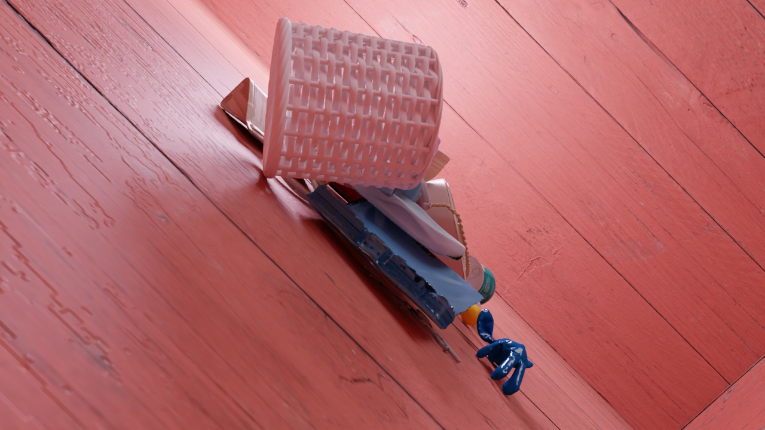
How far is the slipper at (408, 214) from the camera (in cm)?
81.0
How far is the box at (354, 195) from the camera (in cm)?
91.9
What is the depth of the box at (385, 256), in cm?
72.2
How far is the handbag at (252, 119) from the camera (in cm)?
82.0
